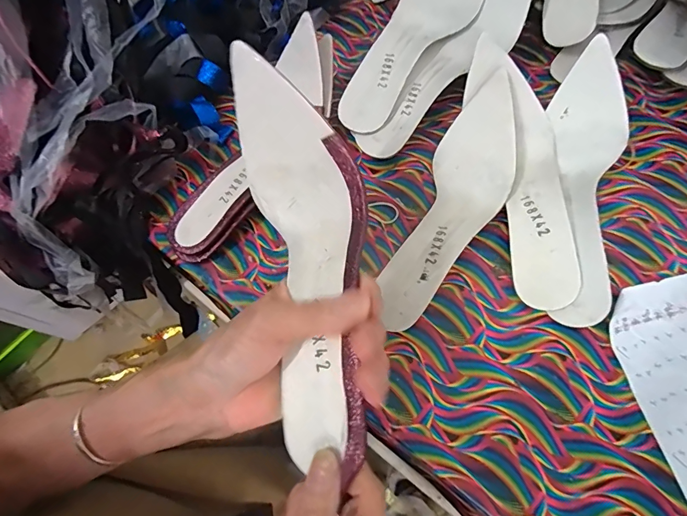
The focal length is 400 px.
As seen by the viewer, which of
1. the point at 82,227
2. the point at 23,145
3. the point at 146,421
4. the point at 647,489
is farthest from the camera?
the point at 82,227

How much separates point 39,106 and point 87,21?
0.087 m

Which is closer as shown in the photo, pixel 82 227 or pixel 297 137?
pixel 297 137

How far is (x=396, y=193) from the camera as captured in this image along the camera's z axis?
1.364 feet

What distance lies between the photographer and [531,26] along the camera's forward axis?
479 mm

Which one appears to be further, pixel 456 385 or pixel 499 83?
pixel 499 83

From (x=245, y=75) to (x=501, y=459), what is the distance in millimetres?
339

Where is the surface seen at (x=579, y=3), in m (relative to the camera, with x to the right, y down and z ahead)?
(0.257, -0.276, 0.438)

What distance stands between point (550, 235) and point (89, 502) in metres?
0.478

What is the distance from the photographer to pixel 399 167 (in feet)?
1.396

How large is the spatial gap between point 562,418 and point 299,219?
0.855 ft

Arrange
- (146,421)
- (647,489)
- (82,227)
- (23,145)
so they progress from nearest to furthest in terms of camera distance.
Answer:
(146,421) → (647,489) → (23,145) → (82,227)

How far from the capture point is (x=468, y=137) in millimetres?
403

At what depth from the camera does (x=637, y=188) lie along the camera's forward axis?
401 millimetres

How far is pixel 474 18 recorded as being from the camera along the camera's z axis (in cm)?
44.1

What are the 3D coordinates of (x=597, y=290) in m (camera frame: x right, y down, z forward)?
(0.217, 0.027, 0.343)

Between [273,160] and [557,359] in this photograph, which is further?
[557,359]

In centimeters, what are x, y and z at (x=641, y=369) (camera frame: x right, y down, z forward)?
(24.9, 9.3, 33.5)

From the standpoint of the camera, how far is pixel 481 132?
1.303ft

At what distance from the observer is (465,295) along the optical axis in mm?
368

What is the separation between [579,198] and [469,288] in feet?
0.452

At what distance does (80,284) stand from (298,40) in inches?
13.65

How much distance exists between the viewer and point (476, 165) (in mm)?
398
